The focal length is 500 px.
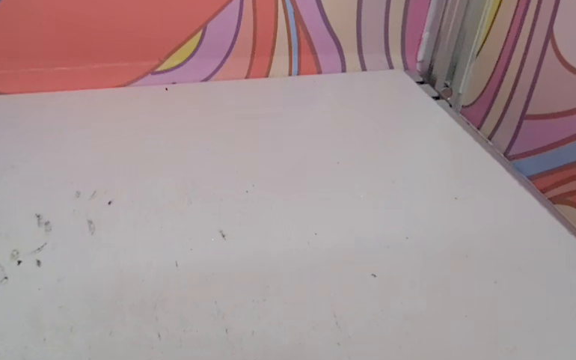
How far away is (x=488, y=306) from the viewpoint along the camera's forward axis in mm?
264

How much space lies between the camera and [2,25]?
40.0cm

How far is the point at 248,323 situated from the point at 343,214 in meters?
0.100

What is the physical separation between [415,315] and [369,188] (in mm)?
99

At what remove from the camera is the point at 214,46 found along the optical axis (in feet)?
1.509

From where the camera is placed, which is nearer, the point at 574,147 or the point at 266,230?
the point at 266,230

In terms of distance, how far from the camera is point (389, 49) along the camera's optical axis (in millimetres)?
514

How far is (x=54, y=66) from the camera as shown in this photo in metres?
0.428

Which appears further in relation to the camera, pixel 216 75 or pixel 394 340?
pixel 216 75

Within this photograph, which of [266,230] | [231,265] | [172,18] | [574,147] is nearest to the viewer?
[231,265]

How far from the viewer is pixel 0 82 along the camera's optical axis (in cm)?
42.1

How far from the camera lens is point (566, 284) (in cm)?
28.2

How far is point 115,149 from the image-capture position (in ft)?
1.139

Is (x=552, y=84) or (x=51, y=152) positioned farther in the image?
(x=552, y=84)

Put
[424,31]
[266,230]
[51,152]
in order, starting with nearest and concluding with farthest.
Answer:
[266,230] → [51,152] → [424,31]

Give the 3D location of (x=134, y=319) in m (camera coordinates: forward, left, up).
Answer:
(0.237, 0.075, -0.063)

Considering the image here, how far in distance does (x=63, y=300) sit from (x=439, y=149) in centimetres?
27.3

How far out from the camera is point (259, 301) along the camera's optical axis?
253 millimetres

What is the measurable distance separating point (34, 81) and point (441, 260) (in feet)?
1.183

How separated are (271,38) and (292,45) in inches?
0.84

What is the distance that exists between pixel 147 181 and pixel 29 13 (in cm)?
19.3

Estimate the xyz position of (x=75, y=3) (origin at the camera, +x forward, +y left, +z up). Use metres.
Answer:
(0.408, 0.176, 0.135)

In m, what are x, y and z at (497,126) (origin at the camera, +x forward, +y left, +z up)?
(0.481, -0.193, 0.046)
